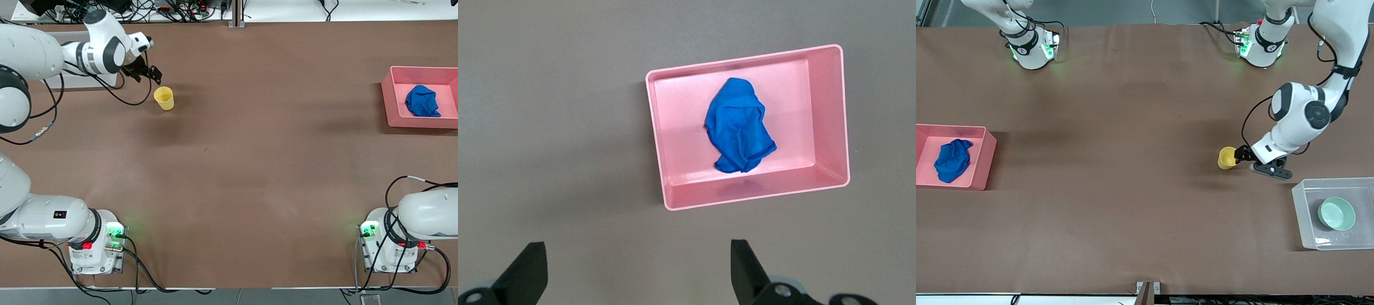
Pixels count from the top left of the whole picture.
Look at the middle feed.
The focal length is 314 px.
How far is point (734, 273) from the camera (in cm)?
14.4
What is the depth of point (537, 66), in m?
0.60
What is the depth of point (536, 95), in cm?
61.0
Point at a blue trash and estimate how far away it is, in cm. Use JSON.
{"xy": [738, 125], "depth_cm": 59.6}
